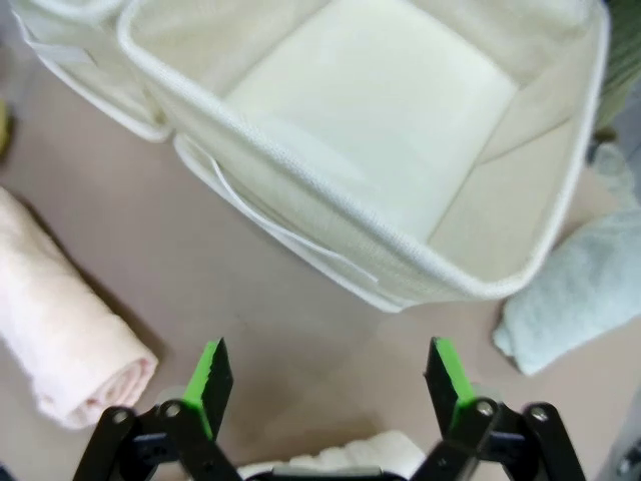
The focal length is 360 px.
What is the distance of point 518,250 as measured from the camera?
5.71 inches

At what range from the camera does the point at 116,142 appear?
25.5 centimetres

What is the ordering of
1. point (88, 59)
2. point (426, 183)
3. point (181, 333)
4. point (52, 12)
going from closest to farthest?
point (52, 12) → point (88, 59) → point (181, 333) → point (426, 183)

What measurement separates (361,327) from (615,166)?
3.654 feet

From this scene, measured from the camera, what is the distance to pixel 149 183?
254 millimetres

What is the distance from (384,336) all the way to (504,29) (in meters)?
0.298

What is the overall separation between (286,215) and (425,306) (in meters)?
0.143

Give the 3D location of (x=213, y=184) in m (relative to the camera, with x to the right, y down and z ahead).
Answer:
(-0.077, -0.047, 0.251)

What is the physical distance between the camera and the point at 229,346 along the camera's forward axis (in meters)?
0.246

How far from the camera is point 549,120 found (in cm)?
19.3

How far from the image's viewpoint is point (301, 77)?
0.919ft

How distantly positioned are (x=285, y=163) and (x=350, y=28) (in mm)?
251

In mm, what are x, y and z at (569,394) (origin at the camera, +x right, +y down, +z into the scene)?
(243, 141, 277)

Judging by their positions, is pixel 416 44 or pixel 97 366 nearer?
pixel 97 366

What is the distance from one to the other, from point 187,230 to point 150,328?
76mm

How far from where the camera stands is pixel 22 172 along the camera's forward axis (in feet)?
0.783

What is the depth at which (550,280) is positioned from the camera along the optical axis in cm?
24.6

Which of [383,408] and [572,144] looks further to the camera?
[383,408]

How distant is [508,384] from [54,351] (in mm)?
332

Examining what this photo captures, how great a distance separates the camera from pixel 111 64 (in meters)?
0.165

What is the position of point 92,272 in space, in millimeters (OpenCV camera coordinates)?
(-174, 16, 238)

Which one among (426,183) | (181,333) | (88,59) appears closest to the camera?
(88,59)
